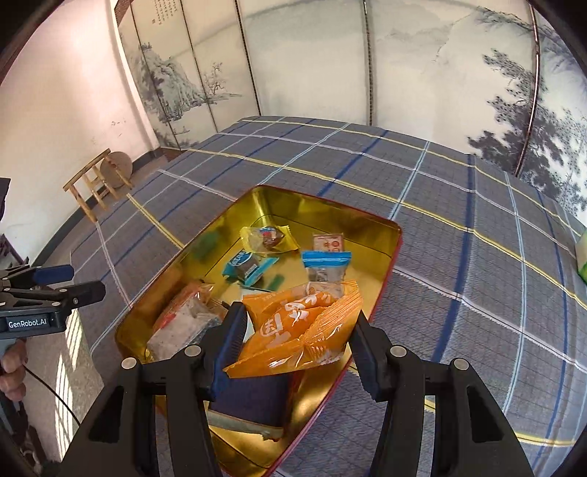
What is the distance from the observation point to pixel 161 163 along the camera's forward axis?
7.430 feet

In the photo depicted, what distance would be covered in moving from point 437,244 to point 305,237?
0.519ft

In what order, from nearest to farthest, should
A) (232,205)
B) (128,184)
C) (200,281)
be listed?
(200,281)
(232,205)
(128,184)

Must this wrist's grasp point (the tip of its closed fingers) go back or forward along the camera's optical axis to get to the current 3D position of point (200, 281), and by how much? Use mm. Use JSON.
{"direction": "forward", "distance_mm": 74}

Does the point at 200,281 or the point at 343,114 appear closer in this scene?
the point at 200,281

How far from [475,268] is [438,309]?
79 millimetres

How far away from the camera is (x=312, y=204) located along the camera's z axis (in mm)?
236

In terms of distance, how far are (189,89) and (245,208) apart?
52.65 inches

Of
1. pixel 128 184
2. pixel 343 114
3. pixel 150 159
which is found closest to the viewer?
pixel 343 114

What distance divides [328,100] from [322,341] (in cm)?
78.4

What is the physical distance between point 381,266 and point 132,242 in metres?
0.369

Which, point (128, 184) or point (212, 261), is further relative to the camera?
point (128, 184)

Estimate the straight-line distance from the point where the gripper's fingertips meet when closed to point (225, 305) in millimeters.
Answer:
100

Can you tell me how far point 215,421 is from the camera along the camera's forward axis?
0.381 ft

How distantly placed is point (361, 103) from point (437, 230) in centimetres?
56.1

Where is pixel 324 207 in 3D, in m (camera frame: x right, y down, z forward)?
(0.031, -0.042, 0.229)

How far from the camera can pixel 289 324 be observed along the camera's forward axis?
9.4cm

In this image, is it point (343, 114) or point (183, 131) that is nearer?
point (343, 114)

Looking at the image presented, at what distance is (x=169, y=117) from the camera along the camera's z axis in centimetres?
127.6

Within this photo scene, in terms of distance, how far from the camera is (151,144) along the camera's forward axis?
2.375 m

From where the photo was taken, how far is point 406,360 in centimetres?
6.7

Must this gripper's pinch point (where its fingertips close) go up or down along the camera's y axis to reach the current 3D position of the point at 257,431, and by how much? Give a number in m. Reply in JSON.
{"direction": "down", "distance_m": 0.082}

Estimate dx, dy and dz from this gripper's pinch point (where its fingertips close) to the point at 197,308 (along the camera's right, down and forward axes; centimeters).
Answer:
(-7.6, 1.0, 3.0)

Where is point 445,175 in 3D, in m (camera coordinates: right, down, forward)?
(0.263, -0.127, 0.316)

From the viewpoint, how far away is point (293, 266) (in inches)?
9.19

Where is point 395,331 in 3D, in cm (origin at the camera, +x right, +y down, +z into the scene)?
(8.8, 7.2, 17.3)

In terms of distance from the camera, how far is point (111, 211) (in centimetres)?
40.4
